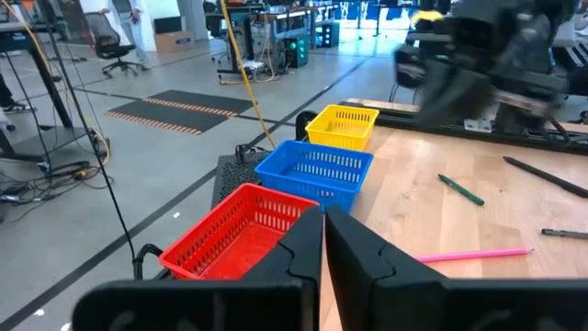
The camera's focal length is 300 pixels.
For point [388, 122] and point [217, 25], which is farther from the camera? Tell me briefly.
It would be point [217, 25].
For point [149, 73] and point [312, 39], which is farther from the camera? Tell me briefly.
It would be point [312, 39].
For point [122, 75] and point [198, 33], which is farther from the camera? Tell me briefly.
It would be point [198, 33].
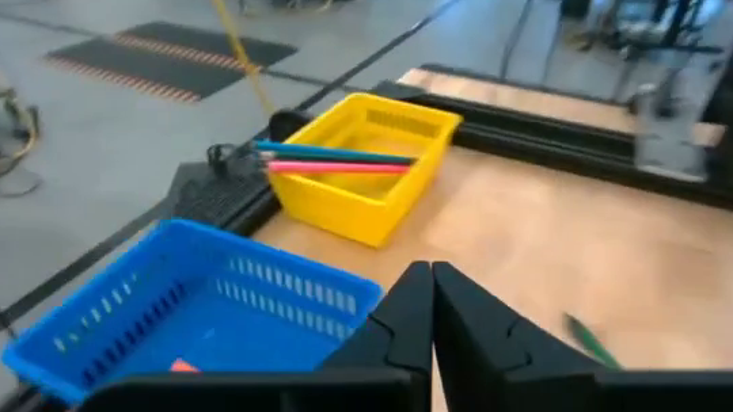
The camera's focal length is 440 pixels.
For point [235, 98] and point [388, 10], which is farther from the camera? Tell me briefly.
It would be point [388, 10].
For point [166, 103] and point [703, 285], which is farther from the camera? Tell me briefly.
It would be point [166, 103].
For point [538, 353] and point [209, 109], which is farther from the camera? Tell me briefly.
It would be point [209, 109].
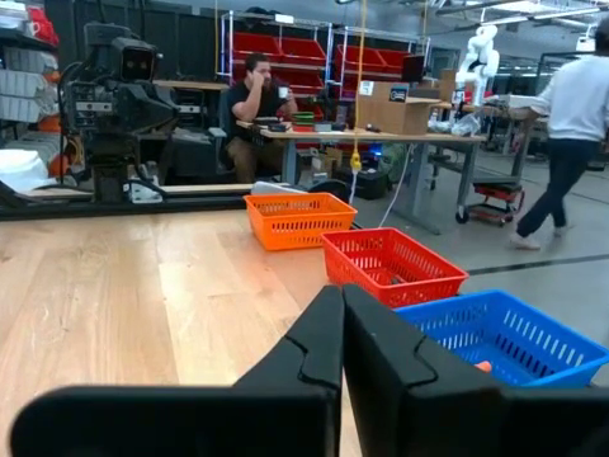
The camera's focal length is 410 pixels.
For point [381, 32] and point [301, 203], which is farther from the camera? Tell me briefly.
It would be point [381, 32].
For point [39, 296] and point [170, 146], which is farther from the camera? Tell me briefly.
It would be point [170, 146].
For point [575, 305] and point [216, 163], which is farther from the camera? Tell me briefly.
It would be point [216, 163].
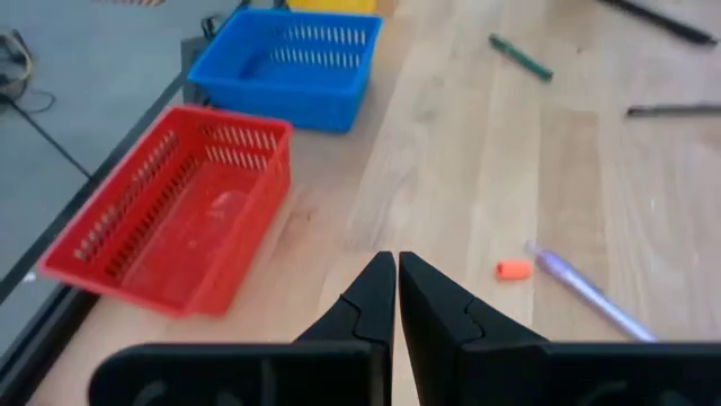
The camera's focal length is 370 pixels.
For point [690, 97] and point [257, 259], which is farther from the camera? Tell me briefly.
It would be point [690, 97].
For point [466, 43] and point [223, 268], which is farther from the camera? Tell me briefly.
It would be point [466, 43].
